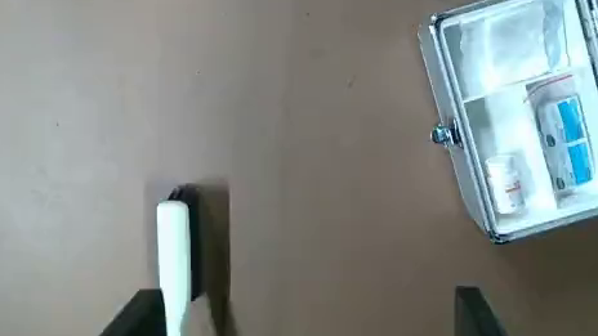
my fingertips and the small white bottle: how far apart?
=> 405 millimetres in a straight line.
